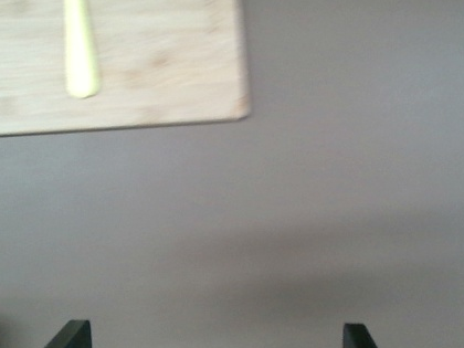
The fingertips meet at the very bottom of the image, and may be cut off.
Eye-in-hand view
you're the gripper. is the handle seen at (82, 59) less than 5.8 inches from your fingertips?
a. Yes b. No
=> b.
